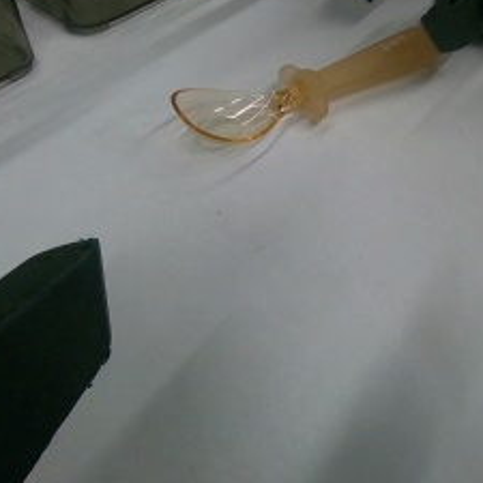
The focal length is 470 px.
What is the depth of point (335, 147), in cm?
17.6
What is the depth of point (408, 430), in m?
0.12
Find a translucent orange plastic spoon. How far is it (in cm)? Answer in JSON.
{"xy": [232, 116], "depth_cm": 17.8}
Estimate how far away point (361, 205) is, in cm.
16.1
